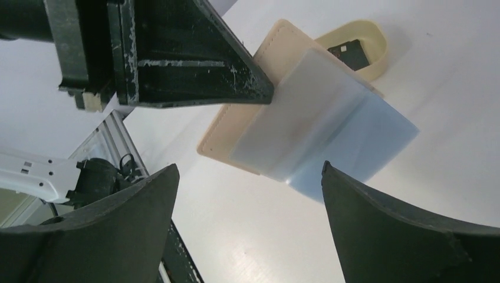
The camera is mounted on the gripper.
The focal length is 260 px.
Ignoring sideways offset, the thin light blue credit cards at pixel [348, 135] is ahead of the fingertips along the approach axis by 38 millimeters.
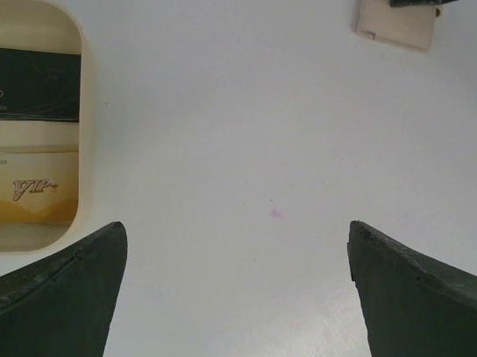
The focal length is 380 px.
Ignoring sideways offset, the gold VIP card at pixel [19, 188] is ahead of the fingertips along the approach axis by 105 millimeters.
